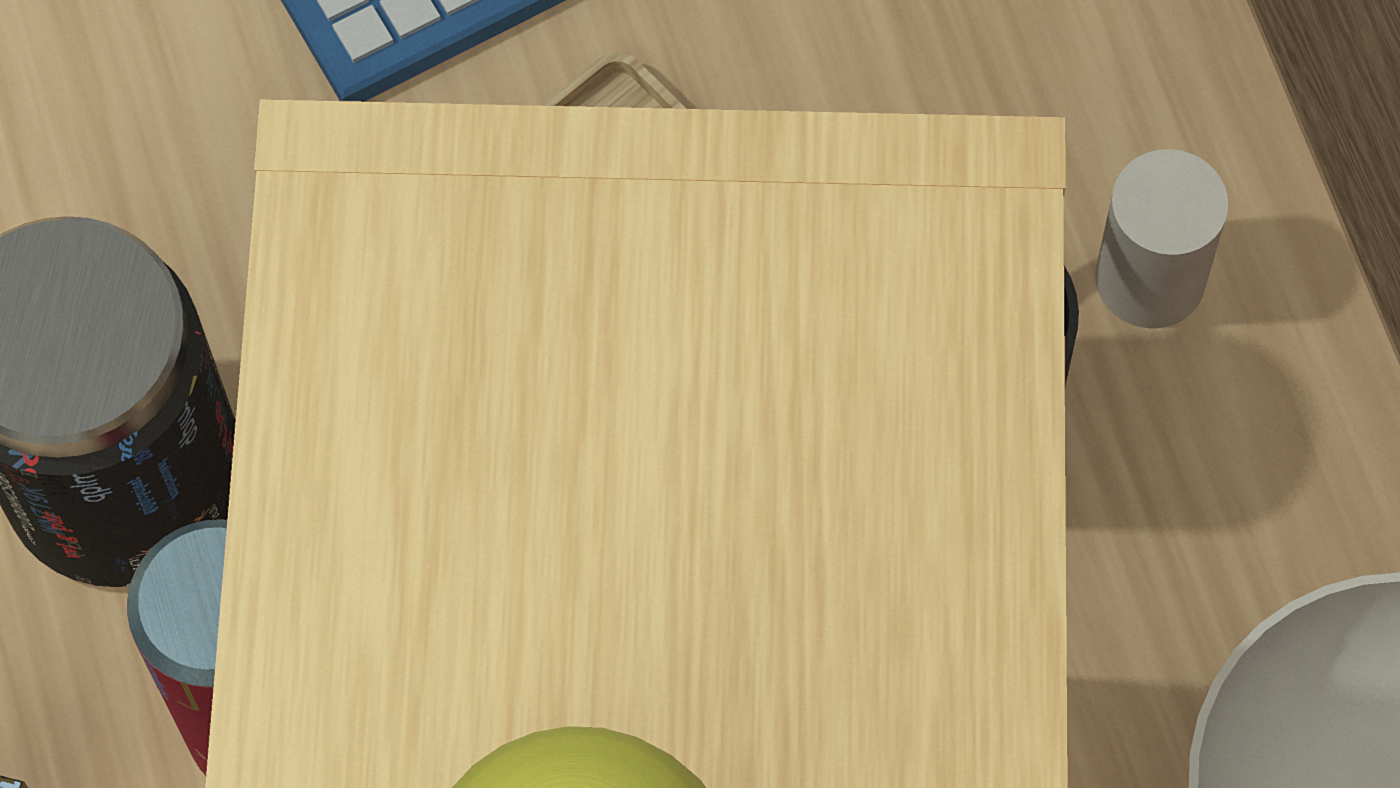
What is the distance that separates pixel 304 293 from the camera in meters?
0.826

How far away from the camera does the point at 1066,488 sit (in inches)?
49.37

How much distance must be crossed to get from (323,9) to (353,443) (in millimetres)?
519

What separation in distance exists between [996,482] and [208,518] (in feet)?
1.563

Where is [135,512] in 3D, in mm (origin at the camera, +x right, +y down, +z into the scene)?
(-182, 38, 1180)

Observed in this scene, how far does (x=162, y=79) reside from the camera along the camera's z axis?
4.318 ft

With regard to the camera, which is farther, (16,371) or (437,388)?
(16,371)

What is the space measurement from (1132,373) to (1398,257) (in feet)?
2.880

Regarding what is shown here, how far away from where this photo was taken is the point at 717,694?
31.11 inches

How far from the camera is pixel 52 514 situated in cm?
117.5

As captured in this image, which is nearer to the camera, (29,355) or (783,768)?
(783,768)

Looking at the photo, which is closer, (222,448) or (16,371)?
(16,371)

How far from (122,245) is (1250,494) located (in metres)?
0.392

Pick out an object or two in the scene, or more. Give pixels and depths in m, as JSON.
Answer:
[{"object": "jar", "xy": [104, 400], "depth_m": 1.126}]

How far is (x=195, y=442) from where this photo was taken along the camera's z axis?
117.3 centimetres

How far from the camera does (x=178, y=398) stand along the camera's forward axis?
1.145 metres

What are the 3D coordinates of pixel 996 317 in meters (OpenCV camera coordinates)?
(0.067, -0.017, 0.822)

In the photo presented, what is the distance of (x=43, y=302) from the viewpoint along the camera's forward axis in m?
1.138
